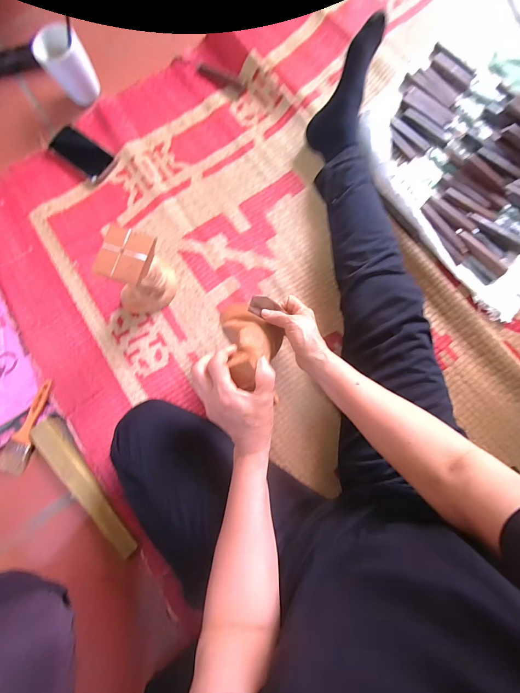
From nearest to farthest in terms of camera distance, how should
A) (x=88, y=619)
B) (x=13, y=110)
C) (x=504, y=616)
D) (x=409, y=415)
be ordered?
(x=504, y=616)
(x=409, y=415)
(x=88, y=619)
(x=13, y=110)

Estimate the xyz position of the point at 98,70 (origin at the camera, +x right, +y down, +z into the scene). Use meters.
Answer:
(-0.356, -0.610, 0.677)

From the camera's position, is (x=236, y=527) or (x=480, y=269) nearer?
(x=236, y=527)

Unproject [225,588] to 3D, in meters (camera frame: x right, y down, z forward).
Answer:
(-0.037, 0.265, 0.335)

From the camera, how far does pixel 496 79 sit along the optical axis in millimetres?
601

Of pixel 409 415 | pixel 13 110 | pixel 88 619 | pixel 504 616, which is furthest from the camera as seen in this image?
pixel 13 110

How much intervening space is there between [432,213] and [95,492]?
2.599 ft

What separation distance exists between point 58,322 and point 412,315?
2.081ft

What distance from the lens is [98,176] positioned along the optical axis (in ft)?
2.100

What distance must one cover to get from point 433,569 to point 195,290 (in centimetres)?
52.9

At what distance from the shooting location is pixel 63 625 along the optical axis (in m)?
0.379

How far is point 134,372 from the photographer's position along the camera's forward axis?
0.578 metres

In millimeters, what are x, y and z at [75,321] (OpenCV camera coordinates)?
(-360, -48, 596)

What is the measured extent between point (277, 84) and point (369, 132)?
223mm

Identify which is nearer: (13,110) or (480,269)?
(480,269)

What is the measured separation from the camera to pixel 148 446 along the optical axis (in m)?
0.436

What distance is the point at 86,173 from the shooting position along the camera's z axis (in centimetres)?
64.3

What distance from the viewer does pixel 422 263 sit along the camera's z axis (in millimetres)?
558

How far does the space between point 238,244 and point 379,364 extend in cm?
35.2

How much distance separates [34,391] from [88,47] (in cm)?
76.2

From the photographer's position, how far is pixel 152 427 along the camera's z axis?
0.449 metres

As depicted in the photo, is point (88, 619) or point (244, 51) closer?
point (88, 619)

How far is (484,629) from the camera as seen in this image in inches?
6.65
